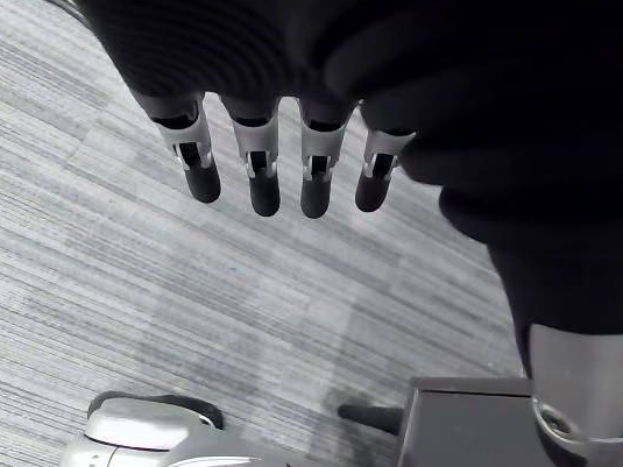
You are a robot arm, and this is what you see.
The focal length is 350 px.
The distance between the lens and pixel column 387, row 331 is 684 mm.
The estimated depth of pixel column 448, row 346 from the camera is 715 mm.
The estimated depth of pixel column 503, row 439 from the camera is 280 mm.
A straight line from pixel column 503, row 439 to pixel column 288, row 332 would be 402 mm long.
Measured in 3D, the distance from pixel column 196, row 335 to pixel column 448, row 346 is 504 mm.
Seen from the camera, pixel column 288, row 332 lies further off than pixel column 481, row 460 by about 335 mm.
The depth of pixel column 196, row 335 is 580 mm.
